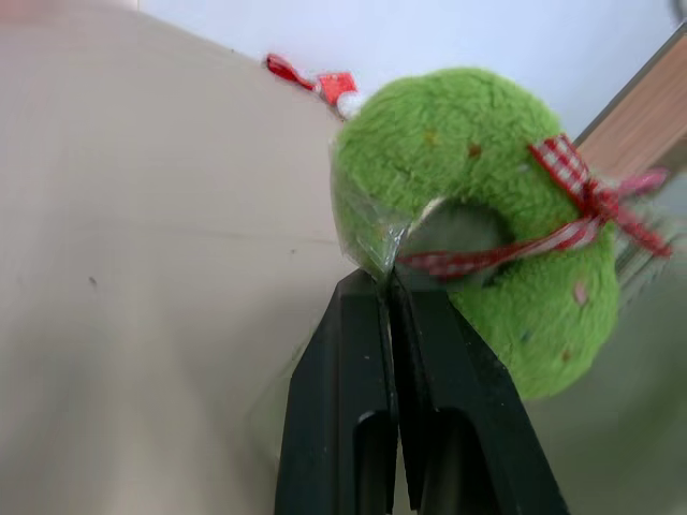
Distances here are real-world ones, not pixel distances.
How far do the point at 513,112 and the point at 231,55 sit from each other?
21.32 inches

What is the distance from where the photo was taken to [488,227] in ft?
0.330

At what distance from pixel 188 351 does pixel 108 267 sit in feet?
0.190

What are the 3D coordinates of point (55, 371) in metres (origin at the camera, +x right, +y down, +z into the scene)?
(-0.106, 0.042, 0.154)

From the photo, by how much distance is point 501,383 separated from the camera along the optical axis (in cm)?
6.3

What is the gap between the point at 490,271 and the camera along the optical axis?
10.1 centimetres

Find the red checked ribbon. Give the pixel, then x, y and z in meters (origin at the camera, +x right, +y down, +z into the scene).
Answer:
(594, 199), at (0.052, -0.012, 0.088)

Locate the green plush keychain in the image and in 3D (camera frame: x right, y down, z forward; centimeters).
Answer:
(505,247), at (3.7, -0.3, 9.7)

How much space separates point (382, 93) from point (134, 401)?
14.5cm

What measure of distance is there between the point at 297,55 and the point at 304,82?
0.046 m

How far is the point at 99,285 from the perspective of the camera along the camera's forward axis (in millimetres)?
192

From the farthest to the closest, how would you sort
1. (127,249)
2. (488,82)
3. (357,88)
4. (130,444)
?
(357,88), (127,249), (130,444), (488,82)

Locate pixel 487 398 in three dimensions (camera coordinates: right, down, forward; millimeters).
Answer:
(21, 20, 60)

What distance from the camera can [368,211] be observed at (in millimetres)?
94

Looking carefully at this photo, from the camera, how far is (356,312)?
3.04 inches

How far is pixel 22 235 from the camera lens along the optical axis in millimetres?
190

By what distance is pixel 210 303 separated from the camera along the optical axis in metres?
0.219

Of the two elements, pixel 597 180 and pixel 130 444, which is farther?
pixel 130 444

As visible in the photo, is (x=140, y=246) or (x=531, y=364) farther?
(x=140, y=246)
